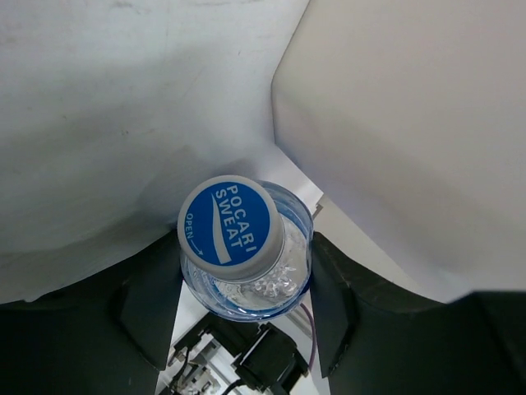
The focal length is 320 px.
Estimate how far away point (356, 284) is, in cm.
8.3
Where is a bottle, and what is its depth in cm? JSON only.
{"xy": [245, 230], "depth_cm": 10.2}
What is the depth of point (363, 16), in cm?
9.5
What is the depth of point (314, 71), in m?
0.111
